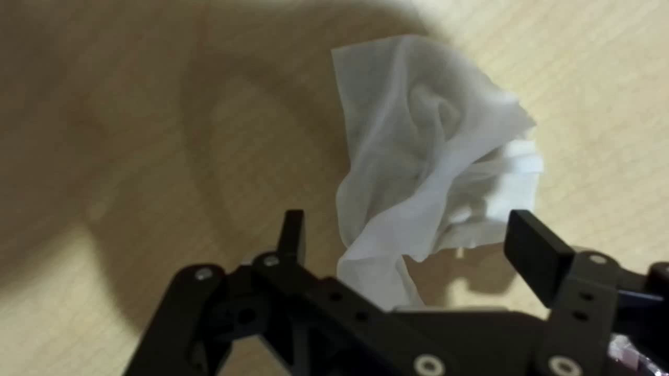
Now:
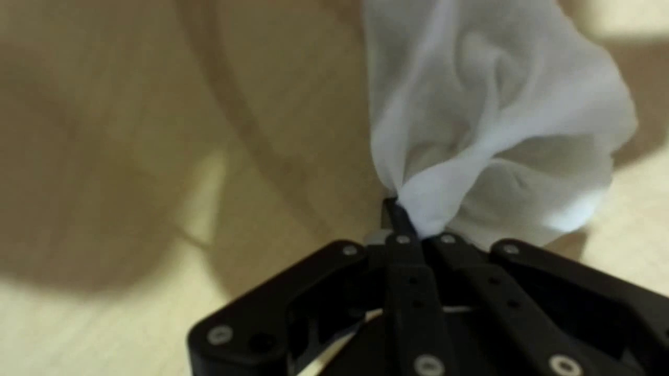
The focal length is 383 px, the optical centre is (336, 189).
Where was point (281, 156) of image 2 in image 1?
[241, 135]
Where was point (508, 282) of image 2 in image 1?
on the gripper
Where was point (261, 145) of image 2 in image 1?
[225, 121]
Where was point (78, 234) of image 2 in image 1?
out of view
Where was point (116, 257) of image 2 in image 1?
[30, 213]
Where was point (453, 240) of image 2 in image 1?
on the gripper
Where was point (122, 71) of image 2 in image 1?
[101, 22]
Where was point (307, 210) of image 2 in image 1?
[254, 190]
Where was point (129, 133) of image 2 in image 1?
[90, 84]
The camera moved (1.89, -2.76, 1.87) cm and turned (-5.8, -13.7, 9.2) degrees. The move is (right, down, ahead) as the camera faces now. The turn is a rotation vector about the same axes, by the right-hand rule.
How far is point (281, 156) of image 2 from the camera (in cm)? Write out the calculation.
Same point in image 1: (241, 135)
Lens distortion: small
Corrected for the turn = (241, 135) rotated by (5.8, 13.7, -9.2) degrees = (323, 106)
Parallax in y = 106 - 156 = -50 px
Pixels from centre = 106 - 189 = -83 px
Depth = (focal length * move down - pixels from centre * move ahead) / parallax = (383 * (-2.76) - (-83) * 1.87) / (-50) = (-1057.08 - (-155.21)) / (-50) = -901.87 / (-50) = 18.0 cm
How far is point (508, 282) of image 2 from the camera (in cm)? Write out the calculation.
Same point in image 1: it moves with the camera, so can't triangulate
Depth by eye ≈ 9.8 cm
